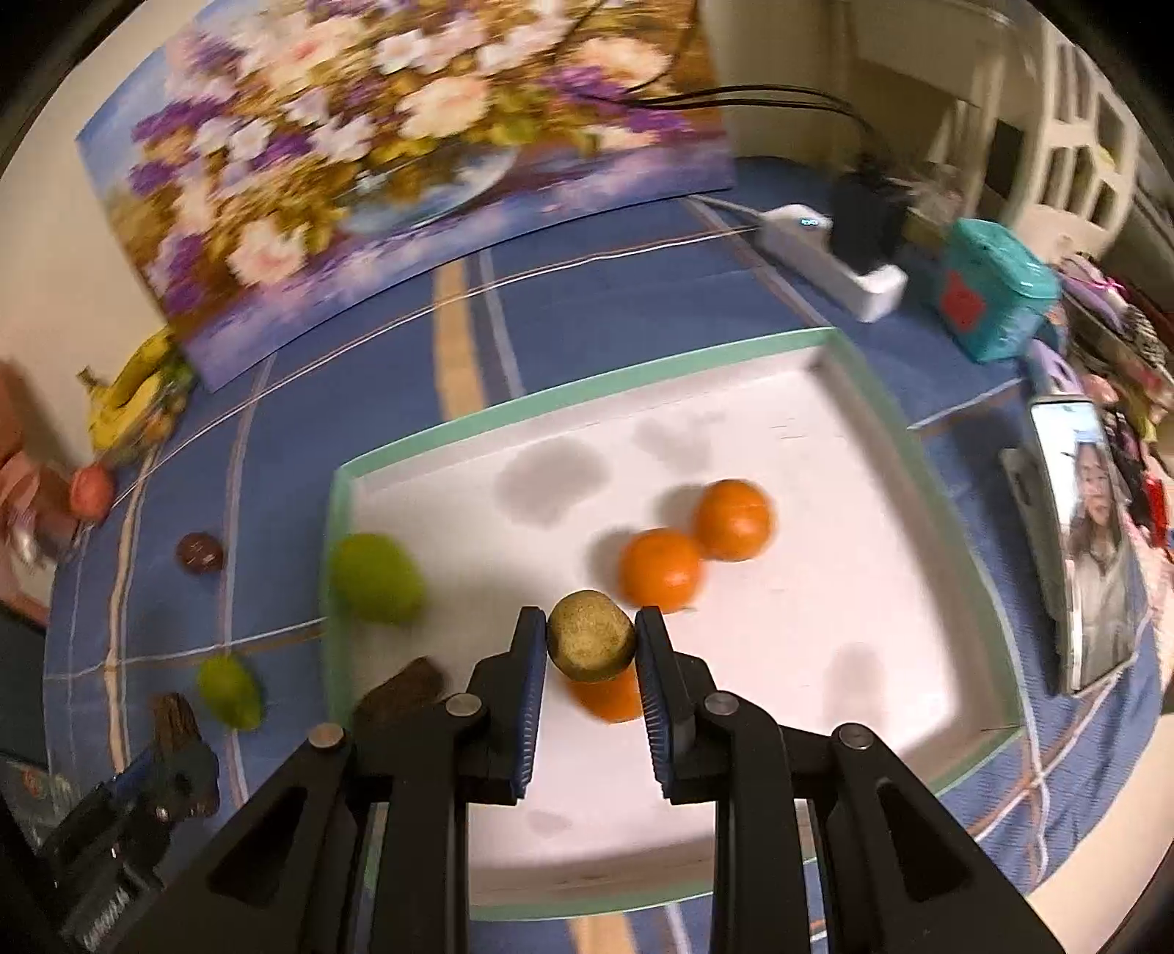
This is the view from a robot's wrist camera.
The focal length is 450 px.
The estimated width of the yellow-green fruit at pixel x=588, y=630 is 24 mm.
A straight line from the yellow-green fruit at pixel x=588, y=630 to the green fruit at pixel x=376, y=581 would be 119 mm long.
